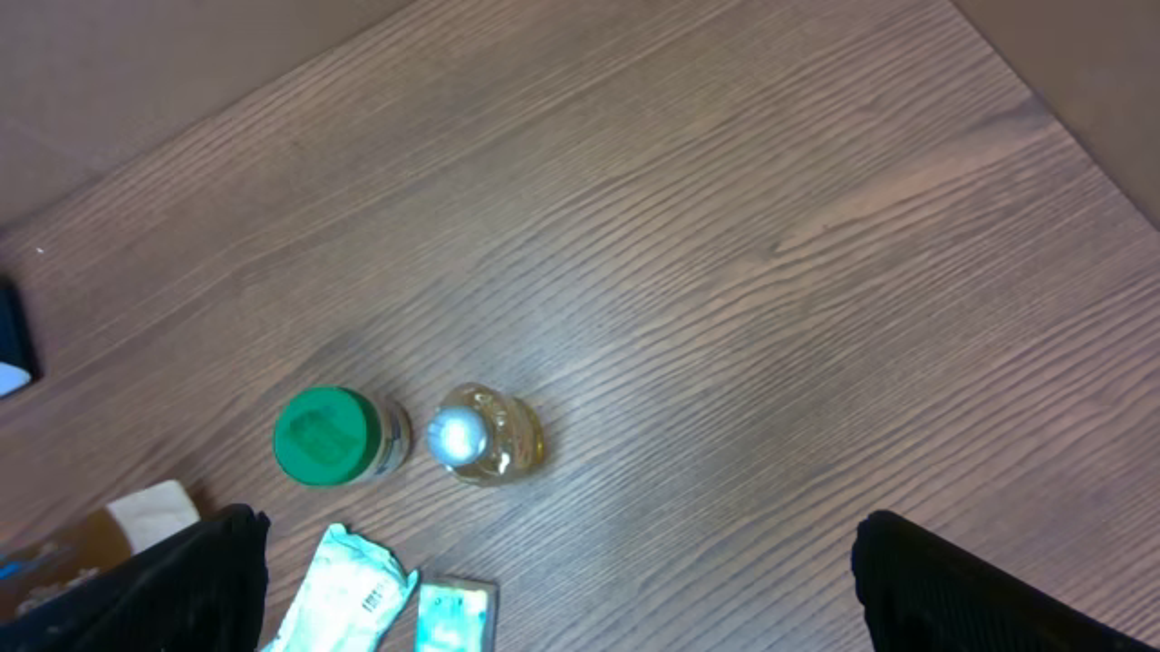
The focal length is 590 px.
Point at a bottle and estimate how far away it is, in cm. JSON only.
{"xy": [339, 435], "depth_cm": 38.6}
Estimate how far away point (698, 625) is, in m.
0.424
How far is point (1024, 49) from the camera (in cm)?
47.1
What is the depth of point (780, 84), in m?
0.502
